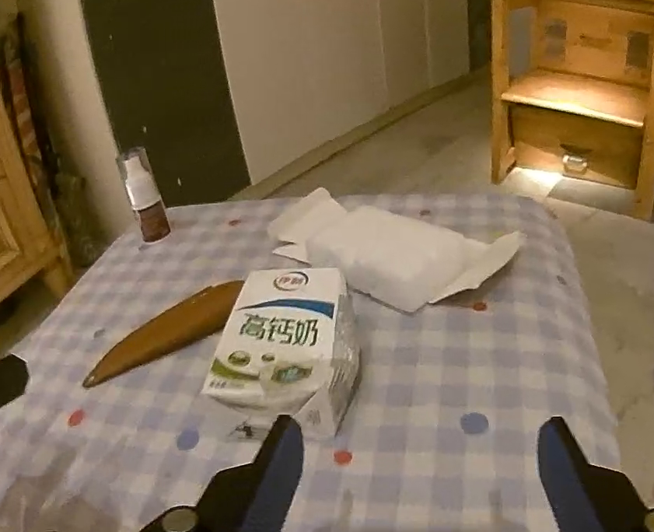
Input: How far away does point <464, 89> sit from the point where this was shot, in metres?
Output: approx. 2.280 metres
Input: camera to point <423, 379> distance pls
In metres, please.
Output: approx. 0.267 metres
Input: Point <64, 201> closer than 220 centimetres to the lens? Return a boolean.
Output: true
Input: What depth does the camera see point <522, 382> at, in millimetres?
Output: approx. 250 millimetres
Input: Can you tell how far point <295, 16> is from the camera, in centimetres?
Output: approx. 139.0 centimetres
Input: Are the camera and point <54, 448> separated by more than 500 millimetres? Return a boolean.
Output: false
